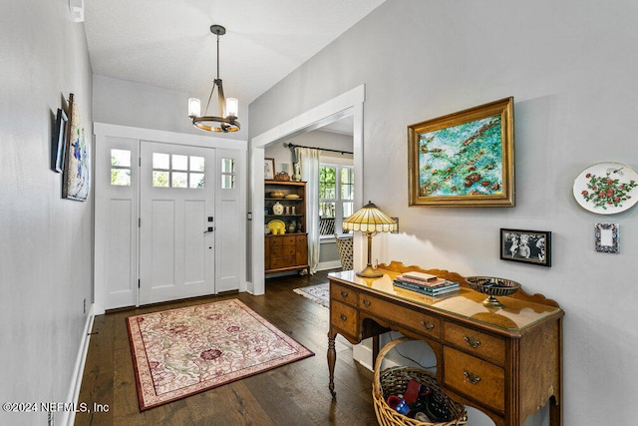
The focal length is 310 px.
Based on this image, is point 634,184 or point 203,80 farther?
point 203,80

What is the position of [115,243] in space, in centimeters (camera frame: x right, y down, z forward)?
(-255, 39, 388)

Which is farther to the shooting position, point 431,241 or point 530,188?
point 431,241

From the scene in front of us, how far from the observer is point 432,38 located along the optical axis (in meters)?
2.10

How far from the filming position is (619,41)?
1340 mm

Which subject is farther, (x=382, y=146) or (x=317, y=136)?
(x=317, y=136)

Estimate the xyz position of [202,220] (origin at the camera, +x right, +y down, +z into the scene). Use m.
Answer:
(-1.65, 0.11, 4.41)

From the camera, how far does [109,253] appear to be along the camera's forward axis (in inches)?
151

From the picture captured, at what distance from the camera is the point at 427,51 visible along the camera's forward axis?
6.99 ft

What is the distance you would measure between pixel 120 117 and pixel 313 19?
2.78 m

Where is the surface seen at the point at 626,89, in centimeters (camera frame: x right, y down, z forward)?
(131, -53, 132)

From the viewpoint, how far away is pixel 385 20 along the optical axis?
245 centimetres

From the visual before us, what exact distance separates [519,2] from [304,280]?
457 cm

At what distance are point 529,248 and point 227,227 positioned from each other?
3.90 metres

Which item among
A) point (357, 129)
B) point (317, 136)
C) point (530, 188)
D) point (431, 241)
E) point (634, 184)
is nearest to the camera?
point (634, 184)

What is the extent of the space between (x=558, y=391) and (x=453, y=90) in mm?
1736

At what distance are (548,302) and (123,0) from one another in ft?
11.6

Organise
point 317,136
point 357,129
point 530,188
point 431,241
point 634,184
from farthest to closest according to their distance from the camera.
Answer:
point 317,136, point 357,129, point 431,241, point 530,188, point 634,184

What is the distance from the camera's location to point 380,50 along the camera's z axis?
249cm

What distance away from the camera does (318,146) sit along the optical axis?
615 centimetres

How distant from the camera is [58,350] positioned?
1560 mm

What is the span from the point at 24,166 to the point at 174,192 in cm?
337

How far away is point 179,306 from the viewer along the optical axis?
400cm
